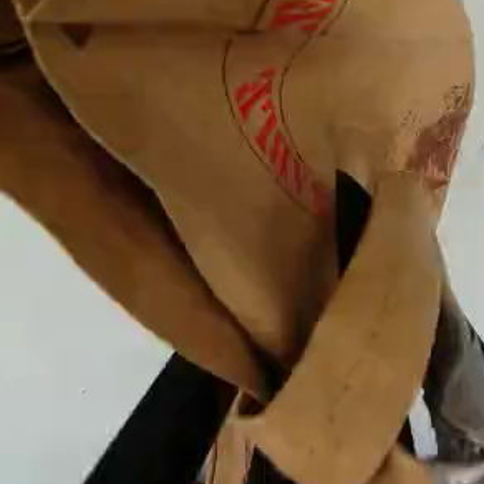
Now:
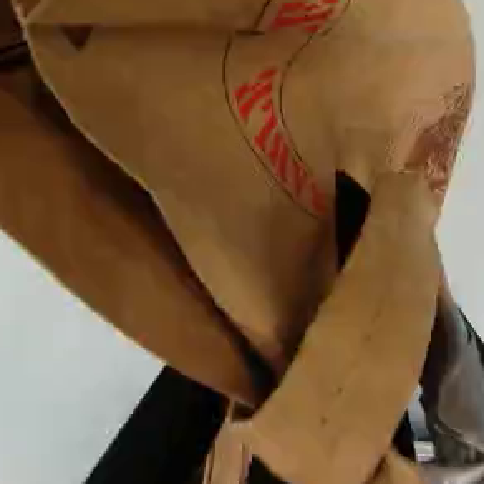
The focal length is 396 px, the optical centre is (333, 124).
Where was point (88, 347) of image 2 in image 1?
[55, 410]
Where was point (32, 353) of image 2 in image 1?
out of view
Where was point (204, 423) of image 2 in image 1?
on the gripper
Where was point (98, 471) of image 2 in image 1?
on the gripper
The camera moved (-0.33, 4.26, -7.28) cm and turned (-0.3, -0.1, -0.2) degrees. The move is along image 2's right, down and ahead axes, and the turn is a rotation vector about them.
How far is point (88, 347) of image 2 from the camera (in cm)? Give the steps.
In image 1: (55, 410)
Lens distortion: too large to triangulate
Depth by eye: about 60.3 cm
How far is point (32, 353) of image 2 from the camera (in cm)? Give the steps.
In image 1: out of view, so can't triangulate
Depth by eye: about 60.6 cm
